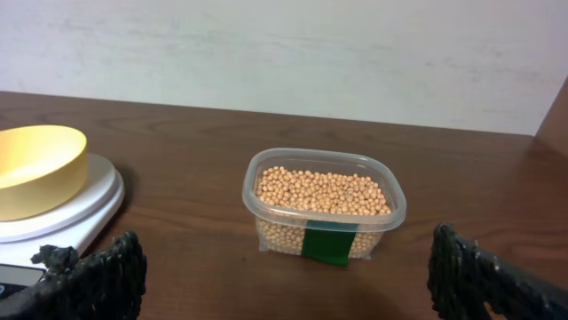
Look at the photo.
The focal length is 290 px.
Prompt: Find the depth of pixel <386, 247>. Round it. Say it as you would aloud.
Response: thirty-two centimetres

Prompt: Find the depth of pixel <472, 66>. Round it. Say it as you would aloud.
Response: fifty-six centimetres

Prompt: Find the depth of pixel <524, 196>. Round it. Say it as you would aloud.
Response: forty-two centimetres

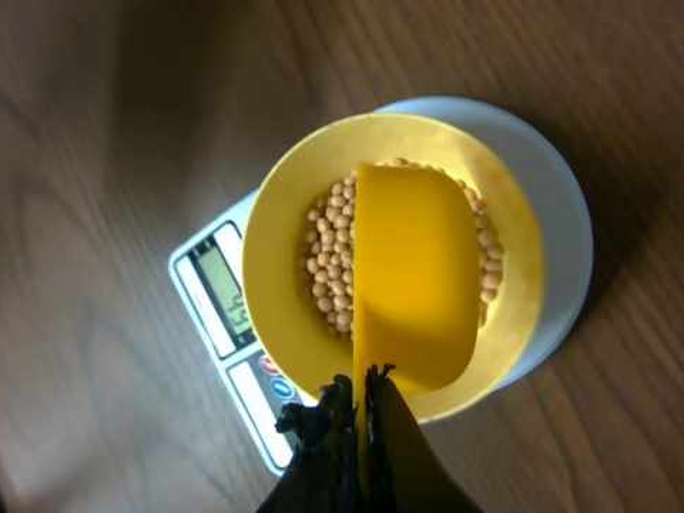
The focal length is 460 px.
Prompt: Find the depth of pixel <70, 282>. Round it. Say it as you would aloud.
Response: thirty-three centimetres

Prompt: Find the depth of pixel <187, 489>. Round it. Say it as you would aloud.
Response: thirty-one centimetres

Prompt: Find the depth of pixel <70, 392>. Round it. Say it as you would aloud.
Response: thirty-four centimetres

